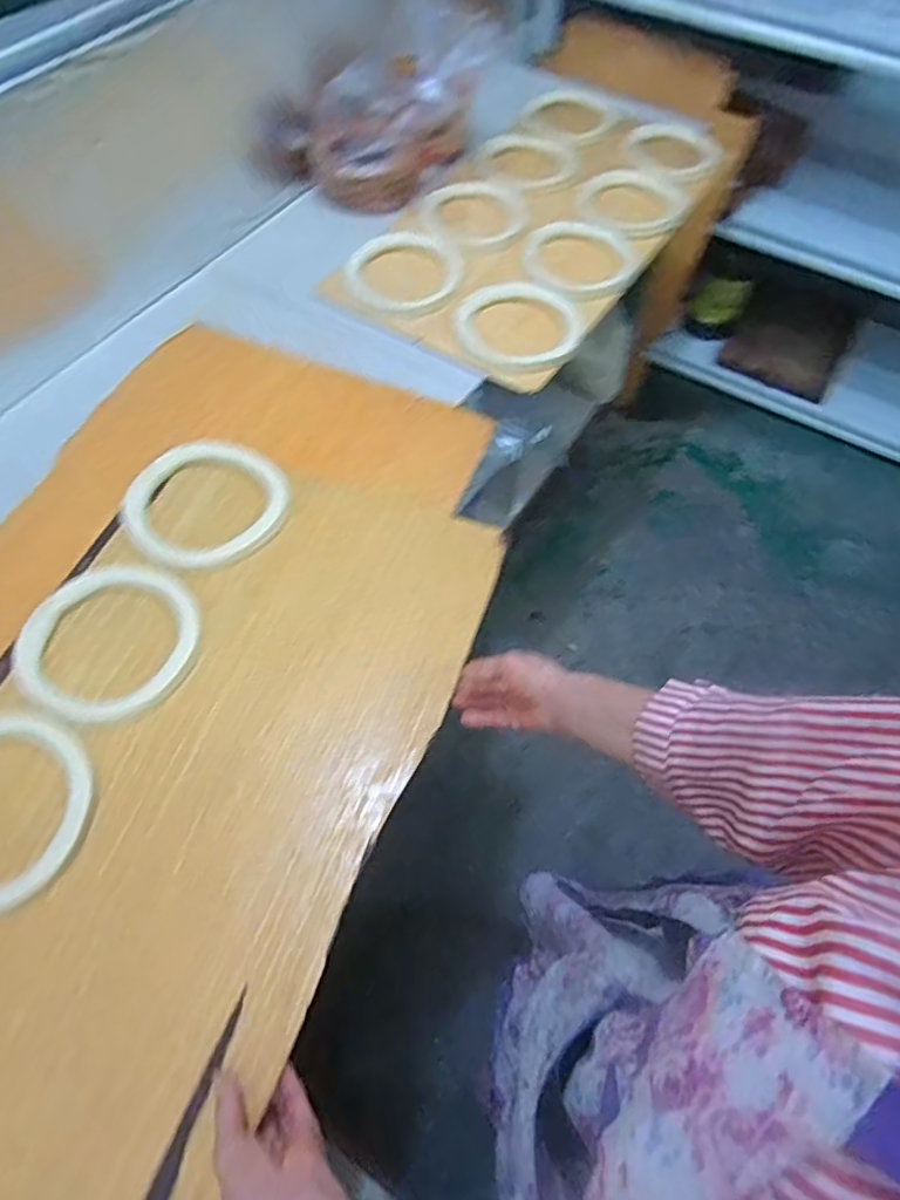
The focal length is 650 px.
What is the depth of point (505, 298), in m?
0.974
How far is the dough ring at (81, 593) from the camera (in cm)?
70.3
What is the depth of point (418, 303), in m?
1.048
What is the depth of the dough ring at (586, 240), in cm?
104.6
